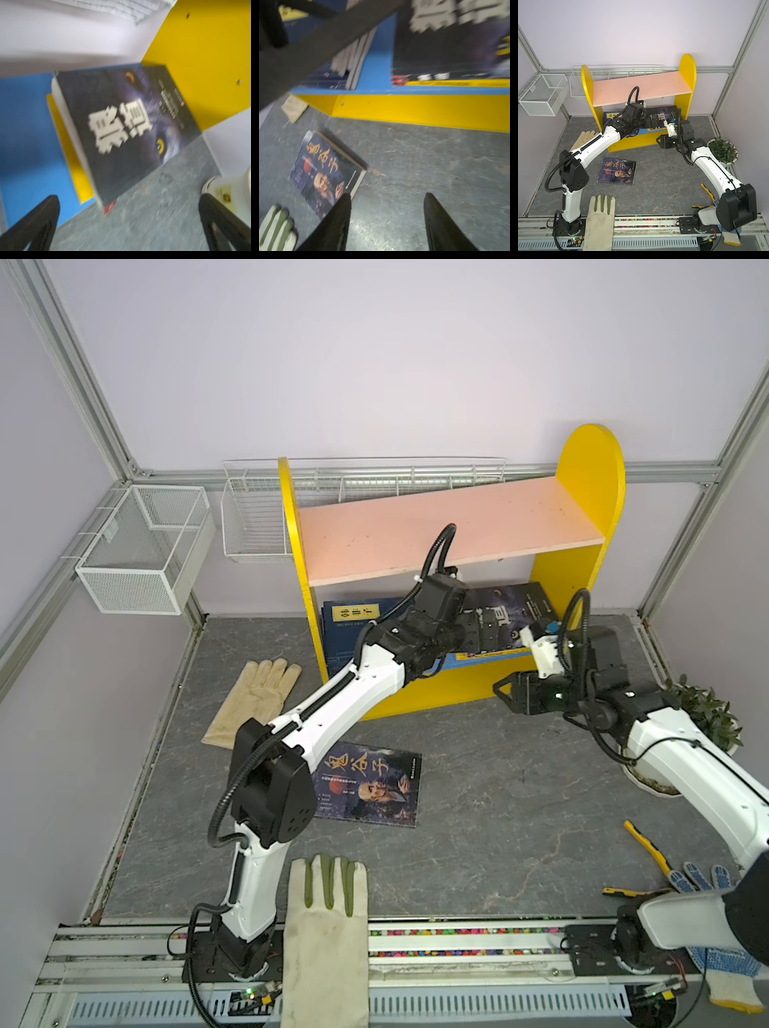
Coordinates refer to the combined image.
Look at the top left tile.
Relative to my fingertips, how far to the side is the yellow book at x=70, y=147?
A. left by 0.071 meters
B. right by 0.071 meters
A
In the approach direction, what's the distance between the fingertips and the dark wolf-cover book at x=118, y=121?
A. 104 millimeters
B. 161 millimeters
A
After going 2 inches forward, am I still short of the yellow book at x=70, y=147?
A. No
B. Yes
B
